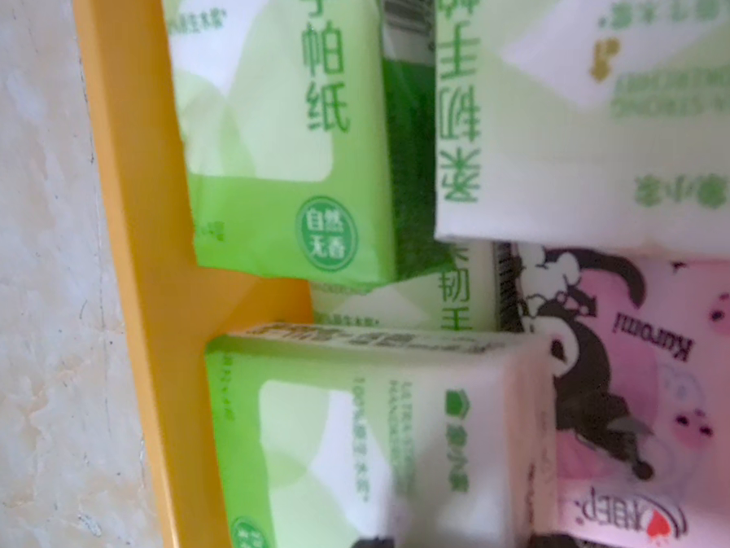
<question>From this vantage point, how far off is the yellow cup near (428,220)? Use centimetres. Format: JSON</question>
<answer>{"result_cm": null}</answer>
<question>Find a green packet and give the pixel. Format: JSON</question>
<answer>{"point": [346, 449]}</answer>
